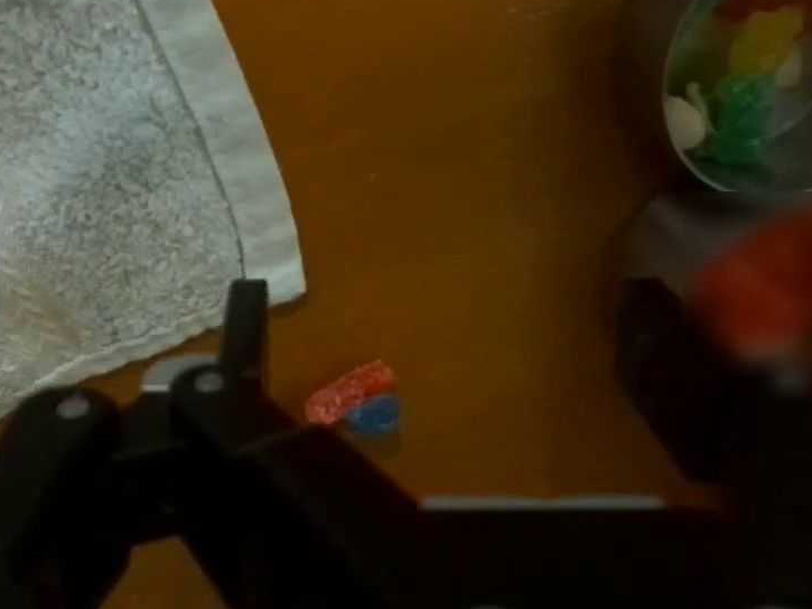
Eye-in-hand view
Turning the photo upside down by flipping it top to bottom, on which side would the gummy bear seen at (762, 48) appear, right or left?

Right

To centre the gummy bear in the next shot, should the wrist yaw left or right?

Right

